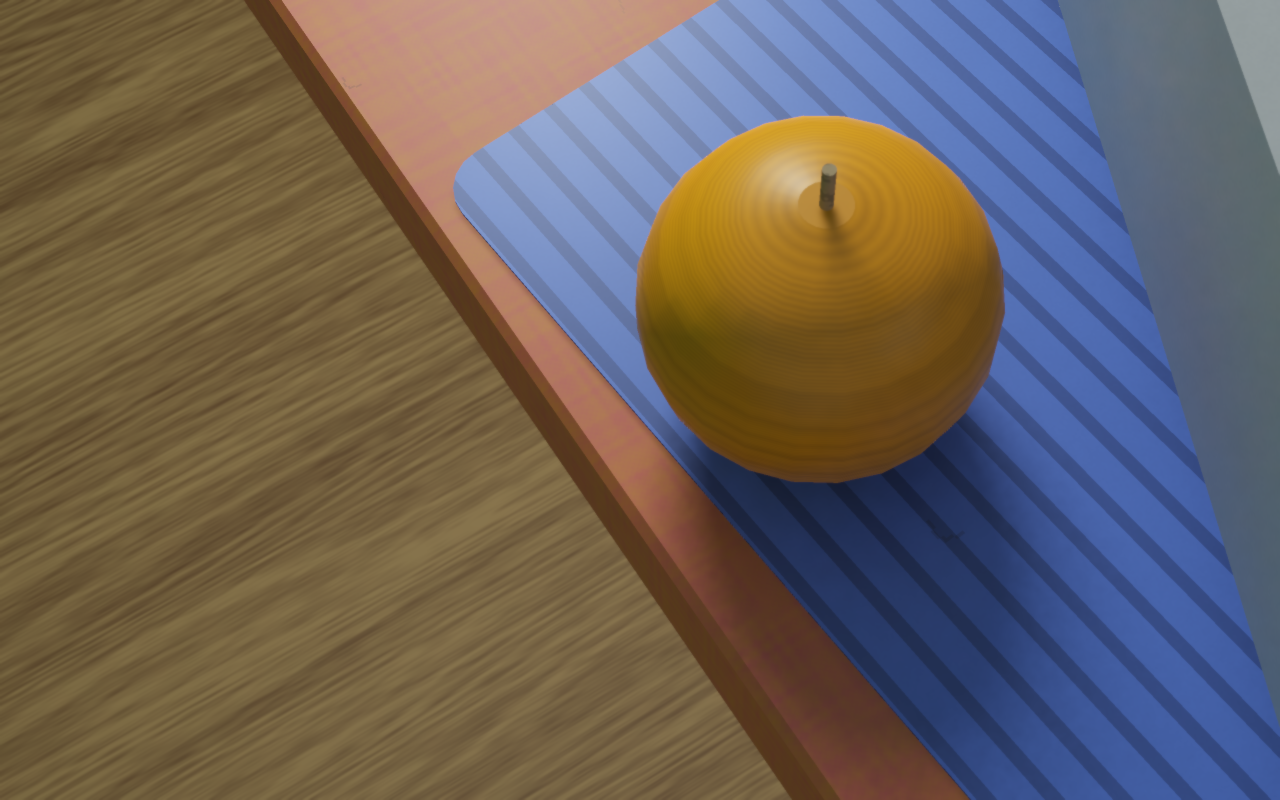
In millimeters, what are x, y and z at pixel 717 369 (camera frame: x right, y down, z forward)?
(13, -5, 319)

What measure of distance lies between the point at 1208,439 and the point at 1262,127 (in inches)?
2.77

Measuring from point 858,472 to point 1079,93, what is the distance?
0.118 meters

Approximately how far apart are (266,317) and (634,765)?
420 mm

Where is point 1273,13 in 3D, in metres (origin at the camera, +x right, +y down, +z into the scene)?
(0.107, -0.065, 0.315)

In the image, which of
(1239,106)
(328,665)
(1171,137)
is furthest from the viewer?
(328,665)

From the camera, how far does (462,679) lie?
1.187m

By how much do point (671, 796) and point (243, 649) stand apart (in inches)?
11.51

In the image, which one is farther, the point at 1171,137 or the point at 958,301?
the point at 1171,137

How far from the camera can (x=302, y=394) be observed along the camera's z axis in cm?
129.1

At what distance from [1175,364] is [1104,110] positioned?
0.194 feet

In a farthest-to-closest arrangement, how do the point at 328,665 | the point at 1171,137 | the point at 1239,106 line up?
the point at 328,665, the point at 1171,137, the point at 1239,106

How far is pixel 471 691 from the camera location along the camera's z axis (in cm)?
118.3

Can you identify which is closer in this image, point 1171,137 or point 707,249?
point 707,249

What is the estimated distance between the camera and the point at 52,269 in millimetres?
1348

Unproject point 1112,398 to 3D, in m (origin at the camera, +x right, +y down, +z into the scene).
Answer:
(0.092, 0.000, 0.366)

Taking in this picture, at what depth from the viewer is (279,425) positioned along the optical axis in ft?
4.198

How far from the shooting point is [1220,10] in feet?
1.035

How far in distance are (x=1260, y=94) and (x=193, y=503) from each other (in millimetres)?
1036

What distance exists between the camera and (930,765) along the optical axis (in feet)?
1.092

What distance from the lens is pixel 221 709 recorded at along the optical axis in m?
1.184

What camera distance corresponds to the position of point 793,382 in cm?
31.4

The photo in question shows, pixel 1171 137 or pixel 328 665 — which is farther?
pixel 328 665
